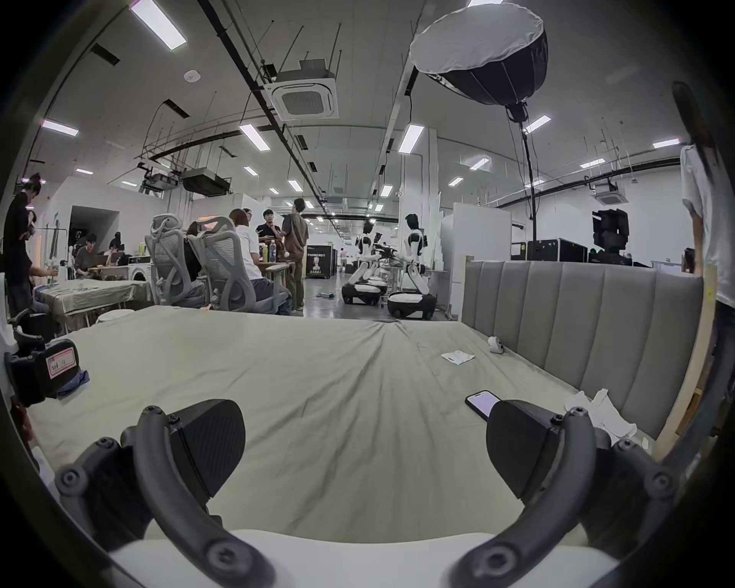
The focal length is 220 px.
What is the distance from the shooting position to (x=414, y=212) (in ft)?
18.289

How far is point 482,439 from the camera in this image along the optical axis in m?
0.311

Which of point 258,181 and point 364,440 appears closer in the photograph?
point 364,440

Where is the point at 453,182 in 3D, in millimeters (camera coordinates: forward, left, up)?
(6216, -2799, 3662)

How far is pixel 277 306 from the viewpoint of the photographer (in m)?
1.567

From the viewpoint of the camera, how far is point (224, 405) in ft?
0.245

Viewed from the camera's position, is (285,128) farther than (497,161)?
No

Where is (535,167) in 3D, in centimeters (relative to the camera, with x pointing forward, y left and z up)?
(501.4, -560.3, 424.6)

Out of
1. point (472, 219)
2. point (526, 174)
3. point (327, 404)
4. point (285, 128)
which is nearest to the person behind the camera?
point (327, 404)

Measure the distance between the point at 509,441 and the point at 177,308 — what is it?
1528 millimetres

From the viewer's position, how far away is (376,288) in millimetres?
3997

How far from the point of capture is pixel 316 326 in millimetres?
964

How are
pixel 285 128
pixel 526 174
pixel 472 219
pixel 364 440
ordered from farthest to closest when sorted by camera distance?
pixel 526 174 > pixel 285 128 > pixel 472 219 > pixel 364 440

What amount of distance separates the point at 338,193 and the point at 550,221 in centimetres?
725.9

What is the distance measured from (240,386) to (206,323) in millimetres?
599

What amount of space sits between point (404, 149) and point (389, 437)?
5276 mm

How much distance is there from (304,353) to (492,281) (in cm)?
82.6

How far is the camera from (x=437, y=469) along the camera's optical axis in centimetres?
25.5

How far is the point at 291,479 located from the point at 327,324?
80.6cm

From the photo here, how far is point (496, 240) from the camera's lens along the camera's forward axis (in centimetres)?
290.3

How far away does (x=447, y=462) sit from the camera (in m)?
0.268

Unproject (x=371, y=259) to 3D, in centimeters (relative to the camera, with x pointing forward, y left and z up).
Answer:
(381.1, -6.7, 61.8)

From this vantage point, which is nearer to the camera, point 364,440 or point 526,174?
point 364,440
